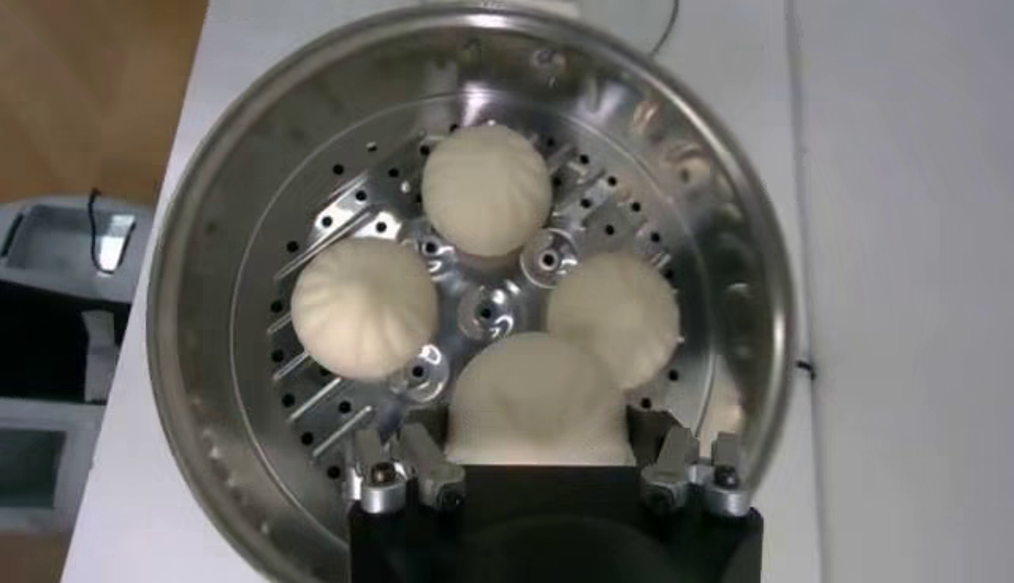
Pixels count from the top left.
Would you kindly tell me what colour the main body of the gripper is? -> Black
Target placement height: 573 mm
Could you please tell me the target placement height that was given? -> The target placement height is 573 mm.
Tell me the width of the object seen at (487, 186) in the real world. Answer in mm. Answer in JSON. -> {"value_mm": 72}
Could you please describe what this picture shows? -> A black gripper with metal joints is at a round, perforated metal steamer holding four pale buns on a white surface.
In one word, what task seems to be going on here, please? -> Grasping
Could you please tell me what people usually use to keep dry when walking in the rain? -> An umbrella or raincoat
